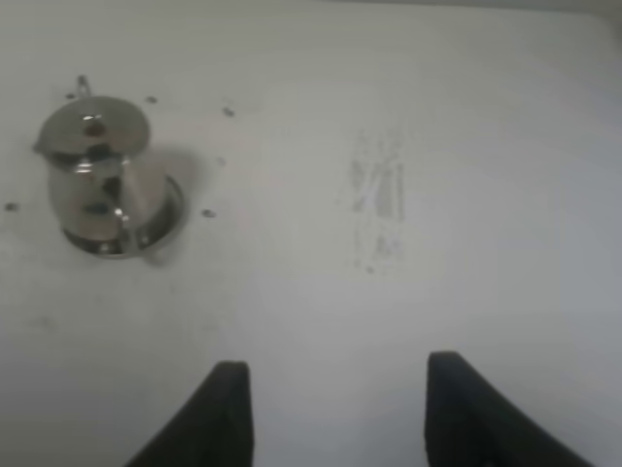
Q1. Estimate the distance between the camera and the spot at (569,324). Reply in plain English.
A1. Along the camera's viewing axis, the spot at (569,324) is 16.5 inches out.

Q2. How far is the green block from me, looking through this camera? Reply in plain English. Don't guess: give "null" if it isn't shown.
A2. null

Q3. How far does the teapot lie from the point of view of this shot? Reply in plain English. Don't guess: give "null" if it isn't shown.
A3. The distance between the lens and the teapot is 15.3 inches.

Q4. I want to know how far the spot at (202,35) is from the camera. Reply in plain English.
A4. From the lens, the spot at (202,35) is about 25.8 inches away.

